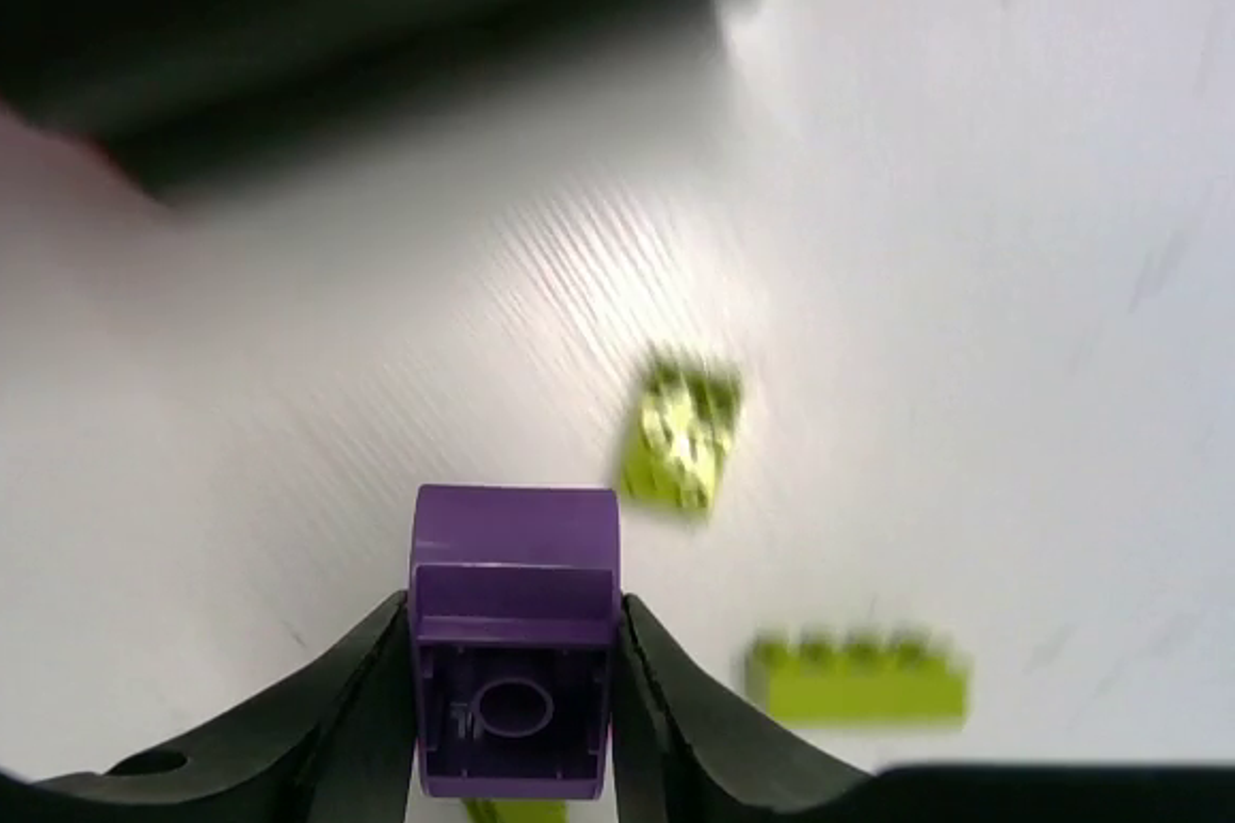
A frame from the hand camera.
In a camera coordinate system whose z axis points into the scene, would the yellow-green lego at 820,679 sit at a higher z than the purple lego at 512,566? -> Yes.
If the yellow-green lego at 820,679 is towed to the right on screen, is it being pulled toward the purple lego at 512,566? -> No.
From the middle of the image, which direction, left or right, should a sideways sweep go so that it reaches the border having never met the yellow-green lego at 820,679? -> Left.
